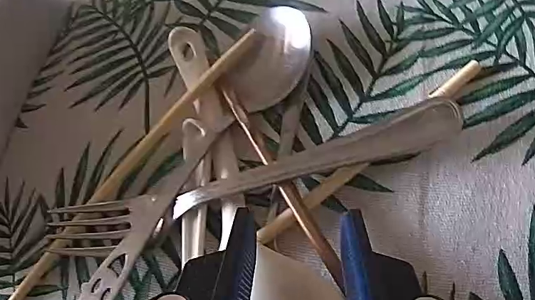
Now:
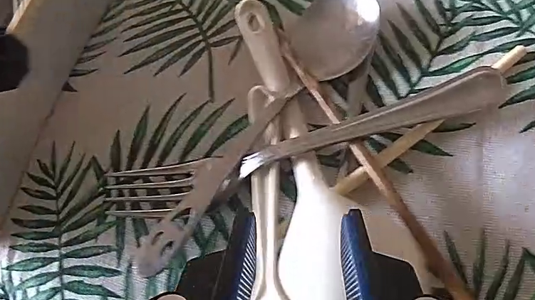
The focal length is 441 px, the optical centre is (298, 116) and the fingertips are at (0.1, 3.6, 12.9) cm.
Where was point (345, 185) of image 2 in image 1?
[272, 228]
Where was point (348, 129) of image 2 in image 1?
[281, 168]
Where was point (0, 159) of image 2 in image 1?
out of view
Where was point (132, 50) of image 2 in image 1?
[76, 83]
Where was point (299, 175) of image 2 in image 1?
[226, 220]
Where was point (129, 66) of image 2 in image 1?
[74, 100]
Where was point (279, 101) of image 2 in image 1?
[210, 136]
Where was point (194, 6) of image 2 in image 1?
[135, 34]
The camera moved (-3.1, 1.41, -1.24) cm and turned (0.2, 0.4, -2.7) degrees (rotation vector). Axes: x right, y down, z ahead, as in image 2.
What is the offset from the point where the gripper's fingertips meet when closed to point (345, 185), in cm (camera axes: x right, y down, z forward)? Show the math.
Same point in image 1: (272, 228)
Lens distortion: small
Without the rotation = (272, 228) rotated by (-0.2, -0.4, 2.7) degrees = (264, 228)
Shift in x = 264 - 345 = -81 px
Pixels from centre = 264 - 298 = -34 px
Depth = (focal length · move right - pixels from centre · move ahead) / shift = (441 · (-3.1) - (-34) · (-1.24)) / (-81) = (-1367.1 - 42.16) / (-81) = -1409.26 / (-81) = 17.4 cm
Right of the camera = (x - centre x) · depth / focal length = (345 - 298) · 17.4 / 441 = 1.9 cm
Down from the camera = (y - centre y) · depth / focal length = (185 - 116) · 17.4 / 441 = 2.7 cm
Offset = (right, down, depth) - fingertips = (1.9, 2.7, 17.4) - (0.1, 3.6, 12.9) = (1.8, -0.9, 4.5) cm
Would closing now pinch that exact spot? no
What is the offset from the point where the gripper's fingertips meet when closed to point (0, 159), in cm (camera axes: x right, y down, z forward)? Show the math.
Same point in image 1: out of view, so can't triangulate
Depth by eye ≈ 19.5 cm
Right of the camera ≈ -15.9 cm
Down from the camera ≈ 2.3 cm
Offset = (right, down, depth) - fingertips = (-15.9, 2.3, 19.5) - (0.1, 3.6, 12.9) = (-16.0, -1.3, 6.6) cm
Would closing now pinch that exact spot? no
